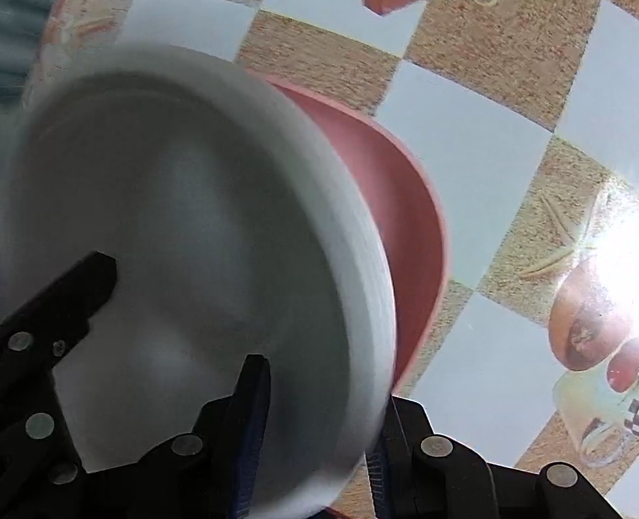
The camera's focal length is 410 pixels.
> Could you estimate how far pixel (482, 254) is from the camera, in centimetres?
15.2 centimetres
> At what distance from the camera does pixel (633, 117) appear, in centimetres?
12.5 centimetres
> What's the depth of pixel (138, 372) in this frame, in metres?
0.131 metres
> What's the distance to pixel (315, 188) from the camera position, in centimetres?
8.0 centimetres
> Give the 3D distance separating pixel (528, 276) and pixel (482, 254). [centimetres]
2.1 centimetres
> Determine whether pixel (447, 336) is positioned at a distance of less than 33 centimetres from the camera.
Yes
